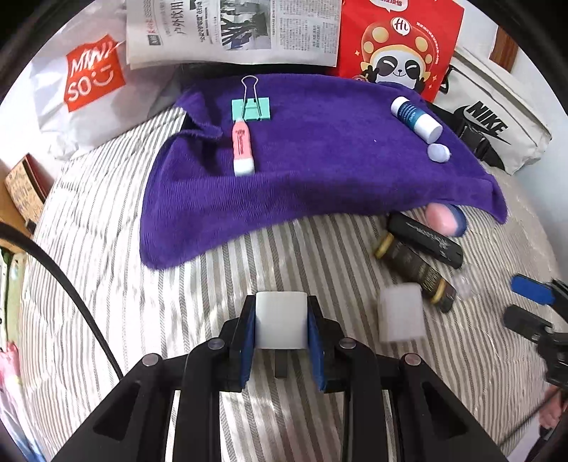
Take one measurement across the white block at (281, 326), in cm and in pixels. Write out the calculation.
Real size ≈ 2.8 cm
Edge pixels: (281, 291), (281, 349)
Size in pixels = 349 − 291 = 58 px
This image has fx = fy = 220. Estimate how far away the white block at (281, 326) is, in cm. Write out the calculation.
Distance = focal length × real size ÷ size in pixels = 220 × 2.8 ÷ 58 = 10.6 cm
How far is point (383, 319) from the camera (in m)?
0.11
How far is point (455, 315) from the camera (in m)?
0.12
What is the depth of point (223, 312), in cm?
12.3
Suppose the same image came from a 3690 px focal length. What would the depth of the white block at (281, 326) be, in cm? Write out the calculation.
Distance = focal length × real size ÷ size in pixels = 3690 × 2.8 ÷ 58 = 178.1 cm
